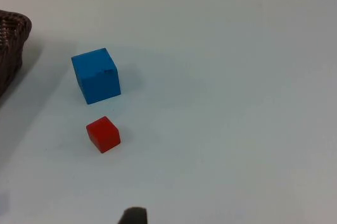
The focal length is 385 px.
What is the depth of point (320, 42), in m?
0.609
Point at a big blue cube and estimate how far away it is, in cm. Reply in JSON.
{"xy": [95, 76], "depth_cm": 49.8}
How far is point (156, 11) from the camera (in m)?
0.676
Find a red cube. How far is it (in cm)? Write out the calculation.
Location: (103, 133)
Edges: (96, 120), (112, 148)
Apparent size = √((112 − 96)² + (148 − 120)²) = 32 px
Actual size ≈ 3.9 cm
Depth = focal length × actual size / apparent size = 385 × 3.9 / 32 = 46.9 cm
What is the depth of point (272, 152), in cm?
47.2
